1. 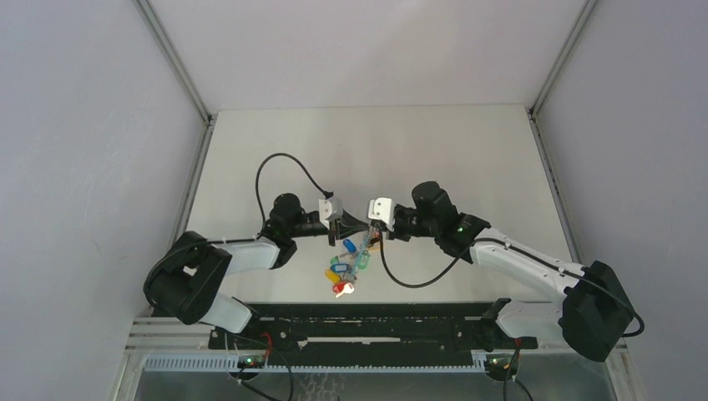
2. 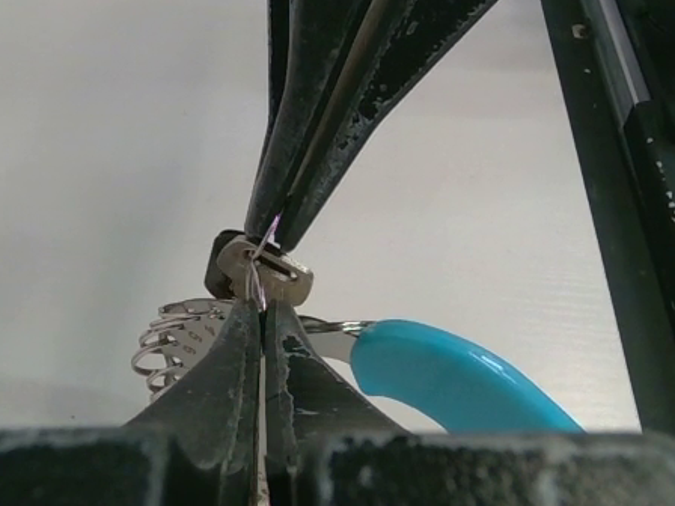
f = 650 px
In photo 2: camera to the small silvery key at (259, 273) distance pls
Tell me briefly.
Looks like 0.154 meters.
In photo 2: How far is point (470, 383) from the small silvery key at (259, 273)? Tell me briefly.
Roughly 0.054 meters in a straight line.
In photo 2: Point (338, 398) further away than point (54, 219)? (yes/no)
No
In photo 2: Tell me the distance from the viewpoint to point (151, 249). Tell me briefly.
Depth: 0.327 meters.
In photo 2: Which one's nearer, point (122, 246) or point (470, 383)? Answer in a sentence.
Pretty sure it's point (470, 383).
